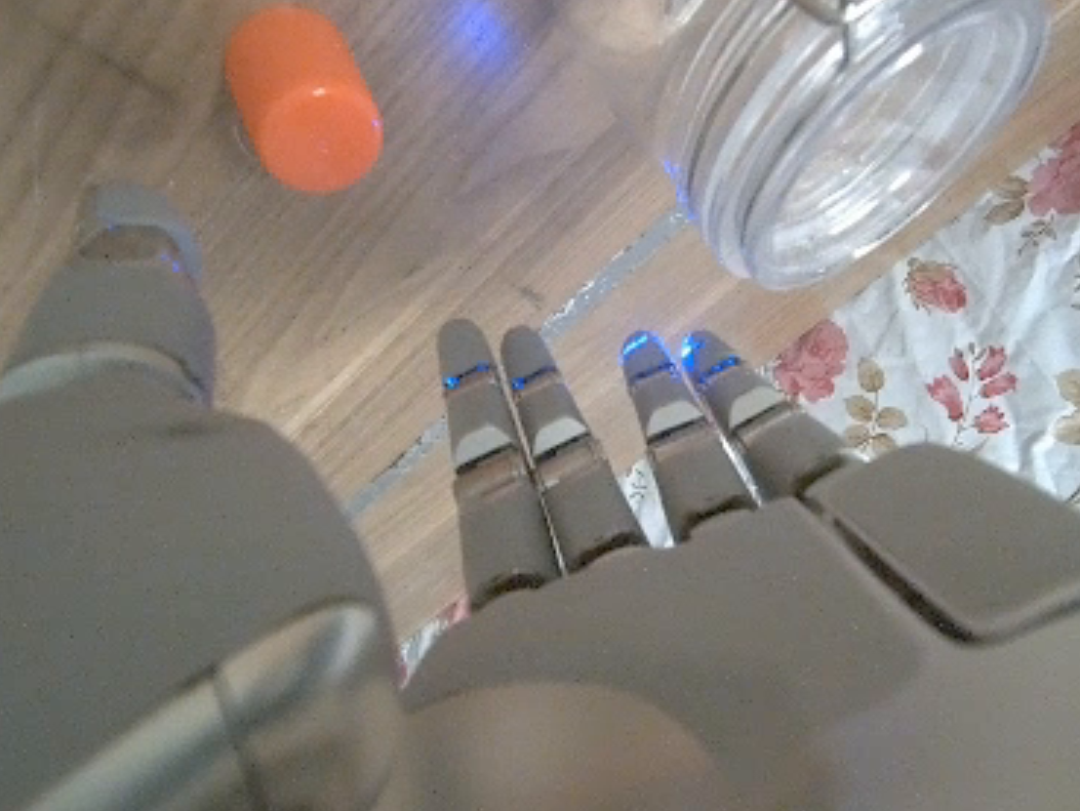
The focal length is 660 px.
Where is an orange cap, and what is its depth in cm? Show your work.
Pixel: (305, 95)
Edge pixels: (243, 126), (361, 73)
Span in the image = √((361 − 243)² + (126 − 73)²) = 129 px
Real span ≈ 2.5 cm
Distance from the camera = focal length × real span / span in the image = 660 × 2.5 / 129 = 12.8 cm
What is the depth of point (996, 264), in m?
0.449
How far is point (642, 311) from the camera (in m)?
0.337
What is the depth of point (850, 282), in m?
0.465
